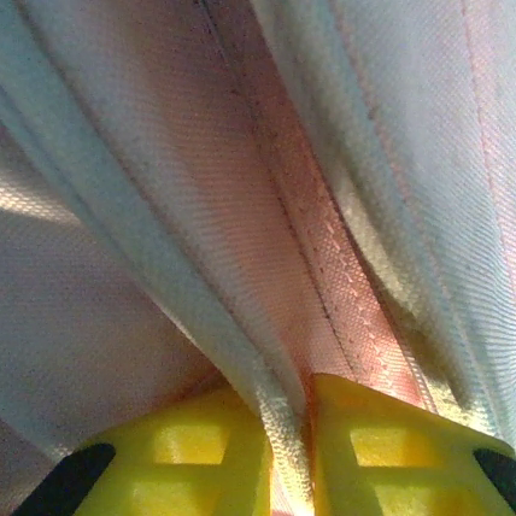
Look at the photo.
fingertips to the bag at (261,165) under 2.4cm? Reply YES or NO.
NO.

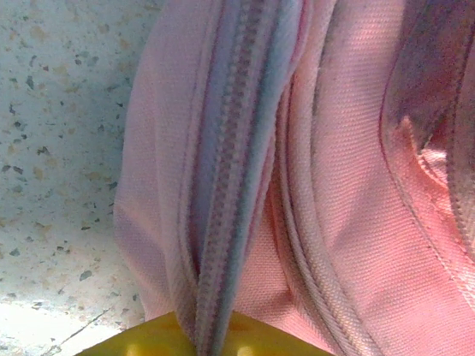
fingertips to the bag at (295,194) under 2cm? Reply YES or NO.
NO.

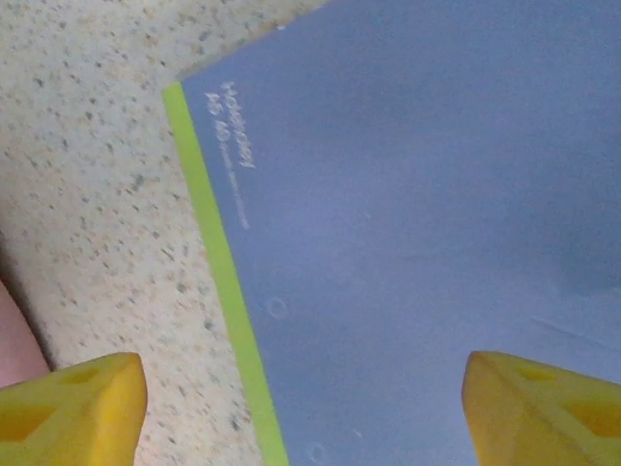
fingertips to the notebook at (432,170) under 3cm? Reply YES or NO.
NO.

